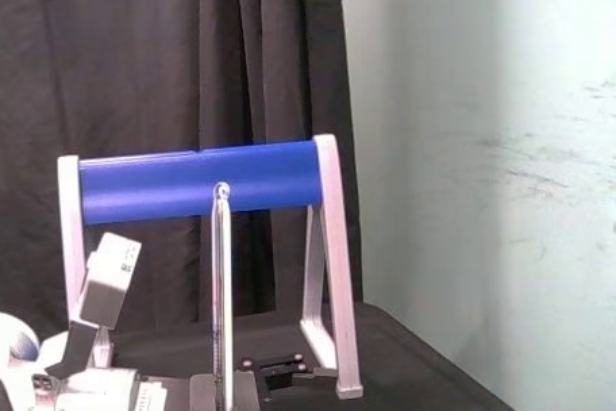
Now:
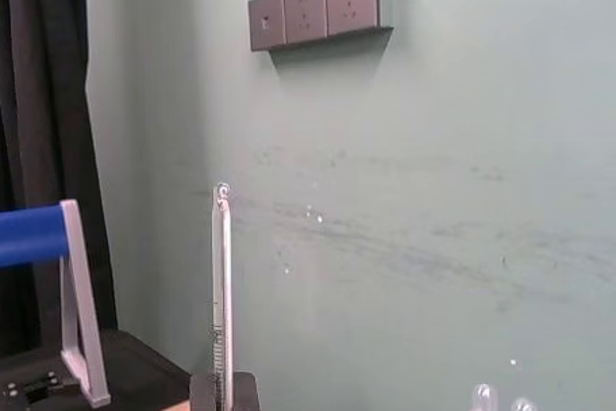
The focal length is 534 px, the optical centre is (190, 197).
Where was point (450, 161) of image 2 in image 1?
out of view
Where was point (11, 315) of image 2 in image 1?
[244, 269]
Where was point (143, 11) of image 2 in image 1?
out of view
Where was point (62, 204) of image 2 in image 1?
[317, 140]
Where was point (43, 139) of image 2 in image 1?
[291, 71]
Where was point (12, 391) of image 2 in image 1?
[248, 370]
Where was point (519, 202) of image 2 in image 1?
out of view
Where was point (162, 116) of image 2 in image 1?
[437, 46]
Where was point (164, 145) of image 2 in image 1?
[436, 82]
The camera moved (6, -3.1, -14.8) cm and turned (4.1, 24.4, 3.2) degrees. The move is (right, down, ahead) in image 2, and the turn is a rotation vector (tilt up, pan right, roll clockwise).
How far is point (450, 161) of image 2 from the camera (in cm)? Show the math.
In image 1: out of view, so can't triangulate
Depth by eye ≈ 69.4 cm
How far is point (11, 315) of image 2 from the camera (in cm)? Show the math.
In image 1: (244, 269)
Lens distortion: small
With the camera's turn undone = (244, 269) rotated by (-4.1, -24.4, -3.2) degrees = (15, 317)
Disparity in x = 15 - 11 = 4 px, too small to triangulate
Depth by eye ≈ 121.2 cm
